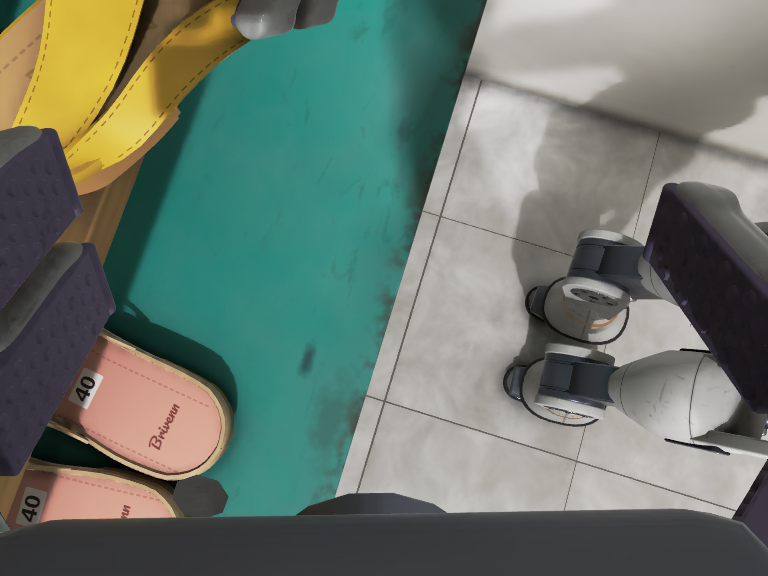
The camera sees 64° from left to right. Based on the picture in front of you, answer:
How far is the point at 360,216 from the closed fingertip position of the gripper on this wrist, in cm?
29.4

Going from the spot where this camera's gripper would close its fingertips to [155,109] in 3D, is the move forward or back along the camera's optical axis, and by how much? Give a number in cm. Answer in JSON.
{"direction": "forward", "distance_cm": 8.1}

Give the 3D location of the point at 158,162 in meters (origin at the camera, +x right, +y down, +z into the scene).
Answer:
(-0.157, -0.088, 0.427)

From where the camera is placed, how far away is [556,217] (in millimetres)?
1291

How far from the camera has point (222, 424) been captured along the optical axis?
38.1cm

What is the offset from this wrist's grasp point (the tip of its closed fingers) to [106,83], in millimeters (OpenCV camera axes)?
(-92, -56, 77)

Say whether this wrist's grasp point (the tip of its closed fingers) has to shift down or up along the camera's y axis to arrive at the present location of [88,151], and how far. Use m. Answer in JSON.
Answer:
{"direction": "up", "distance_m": 0.033}

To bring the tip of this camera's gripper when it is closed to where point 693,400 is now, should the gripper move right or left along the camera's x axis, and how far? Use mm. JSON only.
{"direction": "right", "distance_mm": 326}

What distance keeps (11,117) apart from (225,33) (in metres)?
0.081

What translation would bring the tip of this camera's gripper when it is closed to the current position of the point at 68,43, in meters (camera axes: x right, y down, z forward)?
(-0.104, -0.068, 0.075)

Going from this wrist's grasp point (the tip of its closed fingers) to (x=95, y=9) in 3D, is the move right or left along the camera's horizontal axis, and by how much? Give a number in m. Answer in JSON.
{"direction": "left", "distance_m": 0.094}

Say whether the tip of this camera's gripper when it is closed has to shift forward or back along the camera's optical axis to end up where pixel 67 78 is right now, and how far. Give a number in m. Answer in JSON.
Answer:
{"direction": "forward", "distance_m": 0.077}

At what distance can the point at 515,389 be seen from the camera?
120.1 cm

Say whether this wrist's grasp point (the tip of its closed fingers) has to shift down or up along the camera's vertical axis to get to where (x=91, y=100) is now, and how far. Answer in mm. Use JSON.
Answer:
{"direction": "up", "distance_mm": 50}

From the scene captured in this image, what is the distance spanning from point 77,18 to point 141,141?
0.044 metres

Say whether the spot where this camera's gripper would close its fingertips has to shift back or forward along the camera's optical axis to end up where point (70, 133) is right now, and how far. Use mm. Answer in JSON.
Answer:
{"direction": "forward", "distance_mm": 81}

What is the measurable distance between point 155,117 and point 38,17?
0.059 m

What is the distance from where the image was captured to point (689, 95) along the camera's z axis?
116.2 centimetres

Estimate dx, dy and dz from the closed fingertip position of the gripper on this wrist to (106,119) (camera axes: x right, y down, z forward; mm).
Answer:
(-92, -43, 77)

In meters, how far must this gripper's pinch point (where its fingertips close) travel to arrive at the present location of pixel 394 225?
0.292
